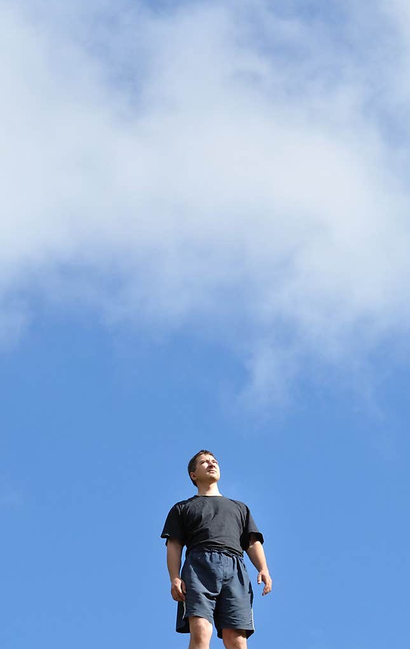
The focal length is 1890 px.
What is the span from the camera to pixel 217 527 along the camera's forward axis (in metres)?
16.6

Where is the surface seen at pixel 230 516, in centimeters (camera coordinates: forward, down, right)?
(1692, 173, 23)

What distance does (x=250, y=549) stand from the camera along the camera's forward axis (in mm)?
17114

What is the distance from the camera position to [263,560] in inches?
670

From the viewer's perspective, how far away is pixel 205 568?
1613 centimetres

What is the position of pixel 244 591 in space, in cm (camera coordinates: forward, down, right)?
(1641, 233, 35)

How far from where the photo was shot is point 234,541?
16.6 meters

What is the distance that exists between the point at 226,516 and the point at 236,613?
117 cm

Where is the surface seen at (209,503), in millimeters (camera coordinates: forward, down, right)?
(17032, 1616, 40)

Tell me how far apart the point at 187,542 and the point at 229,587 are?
2.50 feet

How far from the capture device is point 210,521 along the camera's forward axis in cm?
1669

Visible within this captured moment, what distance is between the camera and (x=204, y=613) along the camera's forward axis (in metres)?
15.7

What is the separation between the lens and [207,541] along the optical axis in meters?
16.4

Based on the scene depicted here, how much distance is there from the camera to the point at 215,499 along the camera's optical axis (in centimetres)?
1713
